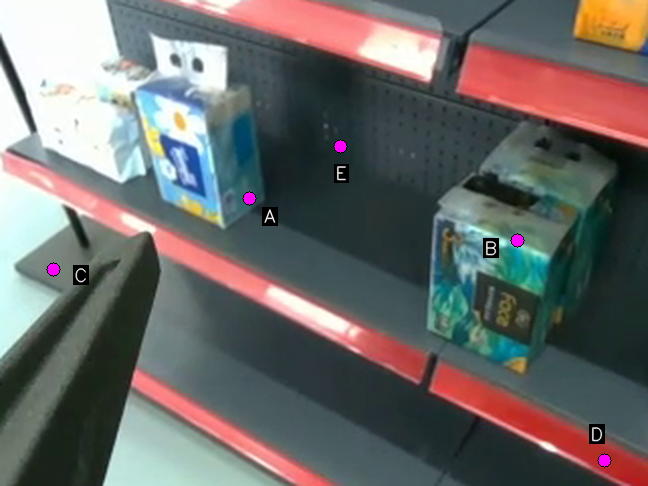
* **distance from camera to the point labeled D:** 68.0cm
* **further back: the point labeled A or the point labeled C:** The point labeled C
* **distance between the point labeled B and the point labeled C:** 124.2cm
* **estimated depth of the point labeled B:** 65.2cm
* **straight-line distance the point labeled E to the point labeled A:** 18.0cm
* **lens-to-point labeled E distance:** 105.9cm
